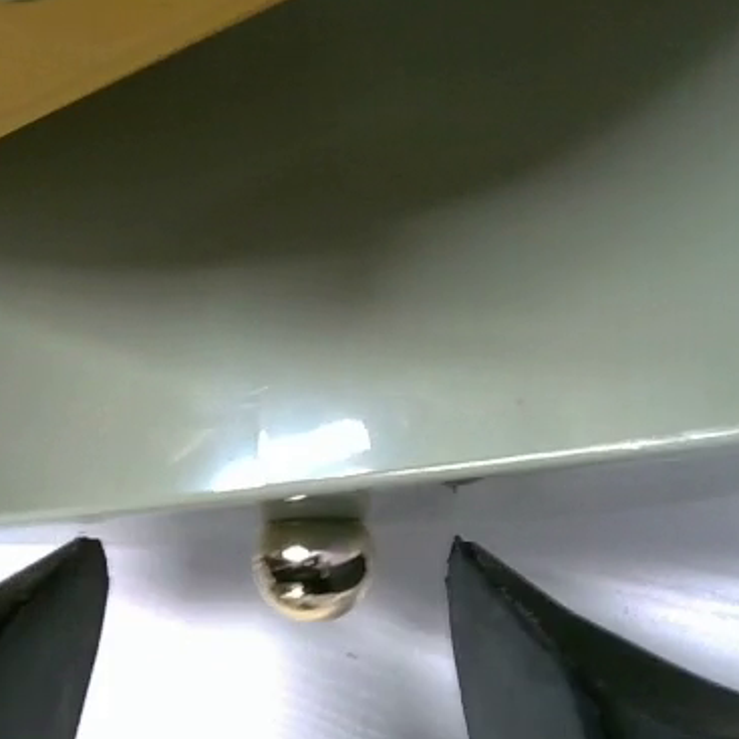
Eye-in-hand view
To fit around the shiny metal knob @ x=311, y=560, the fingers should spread 2.1 centimetres.
